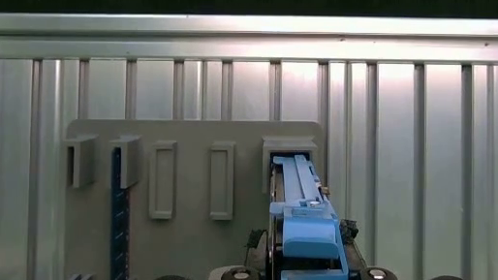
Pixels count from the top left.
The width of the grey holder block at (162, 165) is 2.0 cm.
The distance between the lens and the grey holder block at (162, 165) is 29.9 cm.
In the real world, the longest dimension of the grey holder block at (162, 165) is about 6.0 cm.
